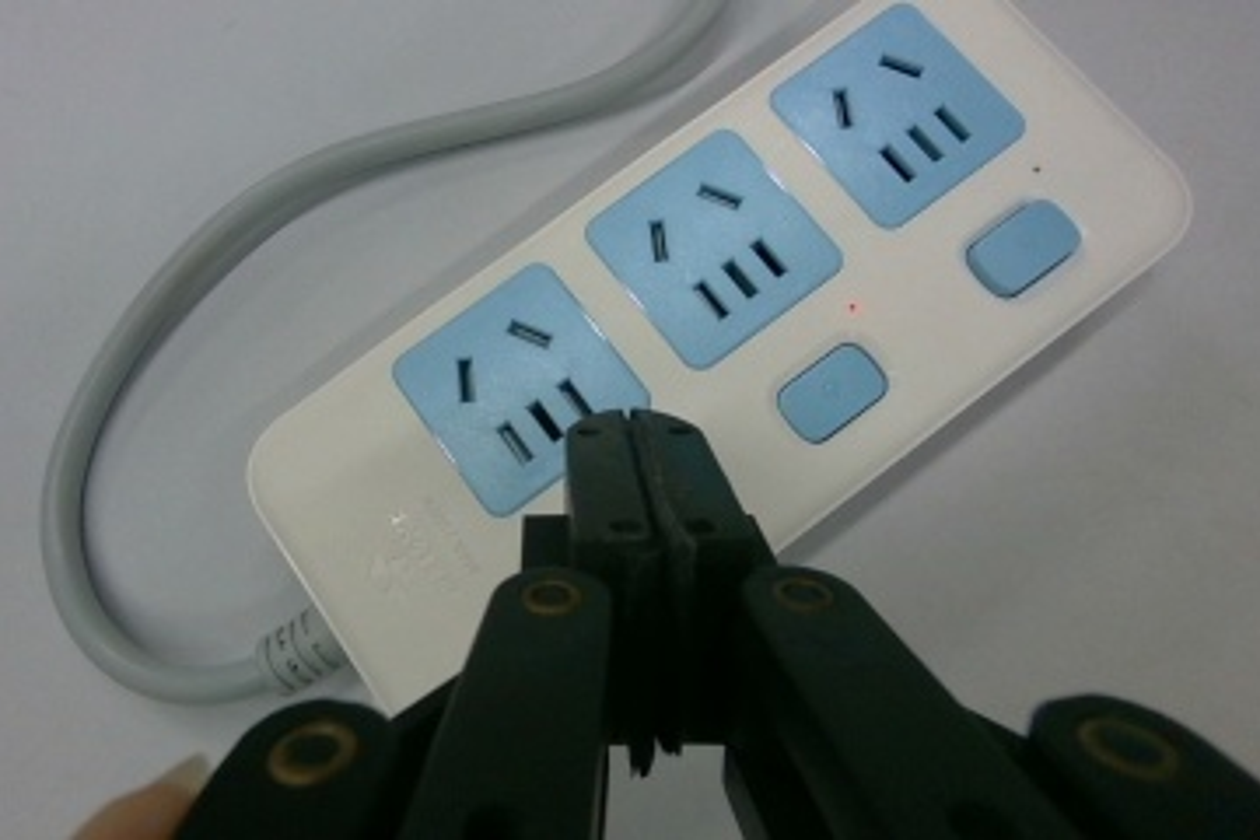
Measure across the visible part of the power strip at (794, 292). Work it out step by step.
Physical span ≈ 16.4 cm
Edge pixels: (335, 621), (1086, 84)
Span in pixels = √((1086 - 335)² + (621 - 84)²) = 923 px
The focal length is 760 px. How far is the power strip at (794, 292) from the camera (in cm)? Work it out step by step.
Distance = focal length × physical span / span in pixels = 760 × 16.4 / 923 = 13.5 cm
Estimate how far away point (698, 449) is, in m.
0.094
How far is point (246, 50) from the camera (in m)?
0.183
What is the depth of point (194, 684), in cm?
14.1
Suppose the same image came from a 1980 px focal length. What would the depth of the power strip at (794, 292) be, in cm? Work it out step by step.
Distance = focal length × physical span / span in pixels = 1980 × 16.4 / 923 = 35.2 cm
